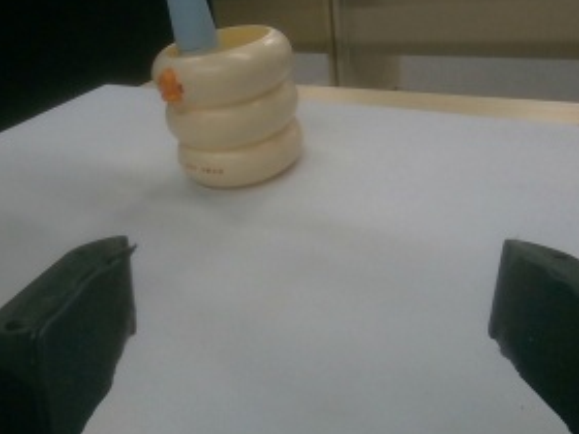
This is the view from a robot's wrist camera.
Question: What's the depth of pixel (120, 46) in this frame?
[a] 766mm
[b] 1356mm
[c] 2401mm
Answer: a

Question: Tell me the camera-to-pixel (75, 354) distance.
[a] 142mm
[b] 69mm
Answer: b

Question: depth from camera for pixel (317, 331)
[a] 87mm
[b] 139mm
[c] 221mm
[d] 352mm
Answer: c

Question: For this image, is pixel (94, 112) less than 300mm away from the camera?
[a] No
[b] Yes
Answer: a

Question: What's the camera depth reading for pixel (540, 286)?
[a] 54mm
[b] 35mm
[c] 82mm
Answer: c

